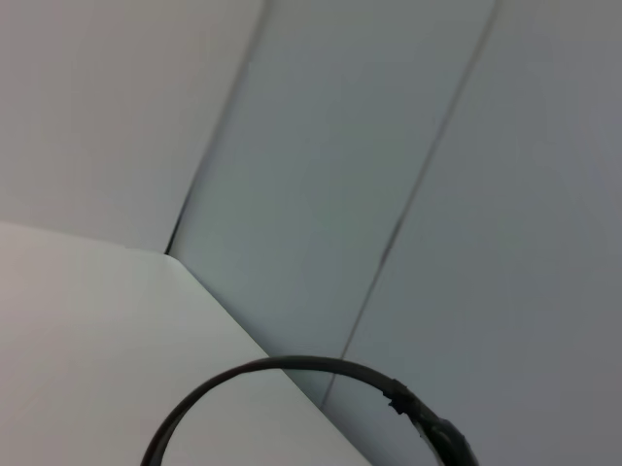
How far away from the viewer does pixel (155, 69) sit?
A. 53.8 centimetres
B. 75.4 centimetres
B
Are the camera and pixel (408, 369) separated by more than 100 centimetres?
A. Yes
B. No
B
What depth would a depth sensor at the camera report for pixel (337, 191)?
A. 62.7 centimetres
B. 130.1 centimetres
A
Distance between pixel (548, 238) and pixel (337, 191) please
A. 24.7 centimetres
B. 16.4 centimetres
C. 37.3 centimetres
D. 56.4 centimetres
A
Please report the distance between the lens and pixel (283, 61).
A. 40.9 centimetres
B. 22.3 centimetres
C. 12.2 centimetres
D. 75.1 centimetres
D
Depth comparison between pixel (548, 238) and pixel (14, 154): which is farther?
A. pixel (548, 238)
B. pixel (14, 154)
B
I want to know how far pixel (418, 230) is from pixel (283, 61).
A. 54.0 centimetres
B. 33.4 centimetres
B
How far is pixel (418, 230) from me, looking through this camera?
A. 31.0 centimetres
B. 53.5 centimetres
B
